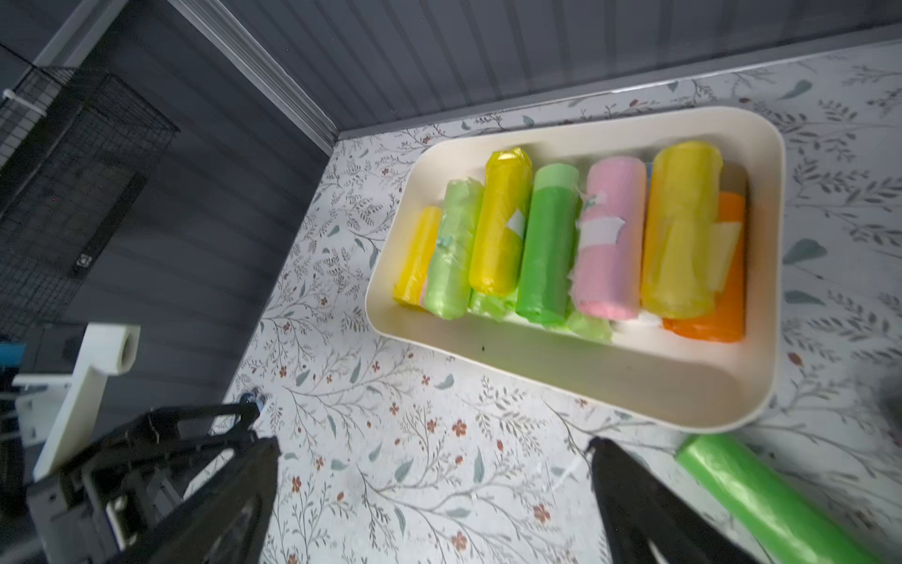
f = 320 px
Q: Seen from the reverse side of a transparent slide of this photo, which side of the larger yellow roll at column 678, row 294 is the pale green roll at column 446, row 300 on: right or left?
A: right
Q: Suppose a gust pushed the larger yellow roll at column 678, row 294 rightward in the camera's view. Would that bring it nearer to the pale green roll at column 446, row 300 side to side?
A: no
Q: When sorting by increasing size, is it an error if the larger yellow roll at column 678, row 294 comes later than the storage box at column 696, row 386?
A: yes
